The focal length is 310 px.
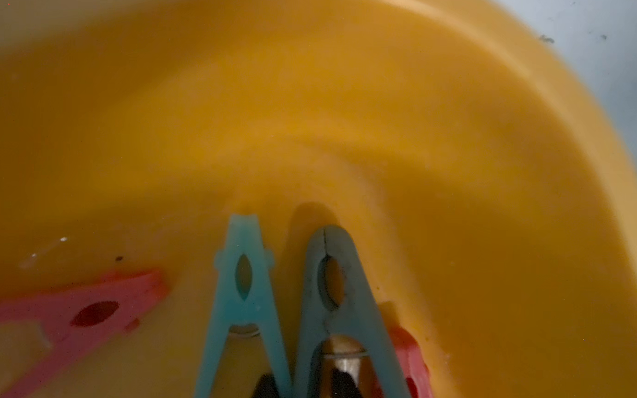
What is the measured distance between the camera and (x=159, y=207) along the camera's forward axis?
8.5cm

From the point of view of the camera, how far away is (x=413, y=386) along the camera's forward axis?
99mm

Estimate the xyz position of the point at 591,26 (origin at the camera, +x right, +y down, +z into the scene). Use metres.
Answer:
(0.098, -0.058, 0.116)

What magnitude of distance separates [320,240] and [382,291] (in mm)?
26

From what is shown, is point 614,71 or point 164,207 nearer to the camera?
point 164,207

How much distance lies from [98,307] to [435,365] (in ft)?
0.335

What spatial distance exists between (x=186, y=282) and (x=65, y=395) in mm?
43

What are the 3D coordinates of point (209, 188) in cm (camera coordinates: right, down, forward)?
(-3.1, -0.3, 8.7)

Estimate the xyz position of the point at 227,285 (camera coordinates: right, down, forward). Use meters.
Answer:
(-0.026, 0.023, 0.087)

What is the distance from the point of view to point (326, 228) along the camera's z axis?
0.091 meters

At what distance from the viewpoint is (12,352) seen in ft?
0.260

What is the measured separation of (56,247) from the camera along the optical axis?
0.081 meters

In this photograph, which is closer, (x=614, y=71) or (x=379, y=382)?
(x=379, y=382)

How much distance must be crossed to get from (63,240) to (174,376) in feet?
0.155

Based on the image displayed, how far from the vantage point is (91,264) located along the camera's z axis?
8.3cm

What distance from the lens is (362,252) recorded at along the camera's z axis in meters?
0.096

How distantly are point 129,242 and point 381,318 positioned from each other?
0.075 meters

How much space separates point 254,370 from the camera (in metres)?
0.093

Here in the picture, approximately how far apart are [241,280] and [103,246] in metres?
0.039

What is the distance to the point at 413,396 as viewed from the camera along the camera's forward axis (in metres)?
0.101
